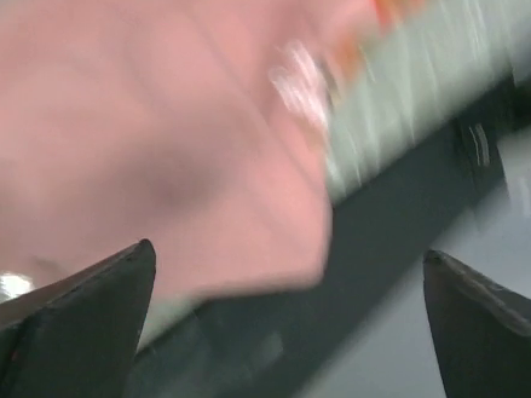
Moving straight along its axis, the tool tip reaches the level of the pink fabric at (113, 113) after 14 cm.
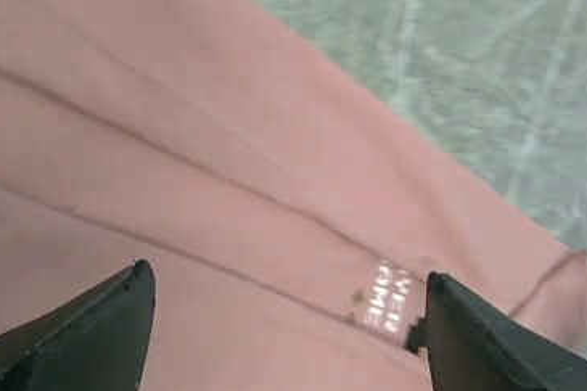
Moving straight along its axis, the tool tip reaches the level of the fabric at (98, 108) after 13 cm.
